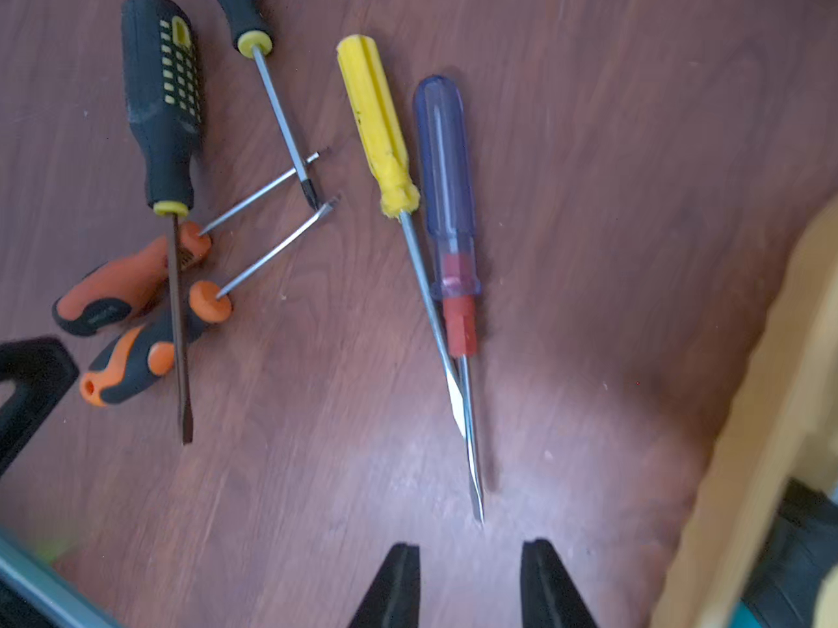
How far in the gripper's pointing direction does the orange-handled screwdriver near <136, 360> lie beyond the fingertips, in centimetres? 10.9 cm
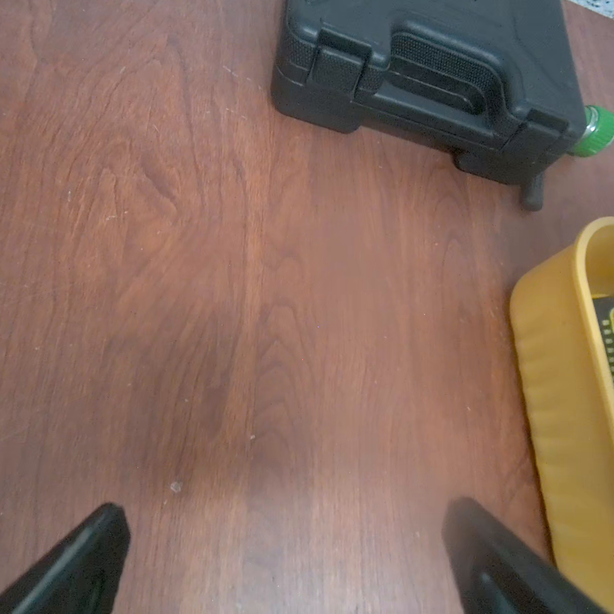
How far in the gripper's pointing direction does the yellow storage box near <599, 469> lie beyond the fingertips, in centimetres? 6.7 cm
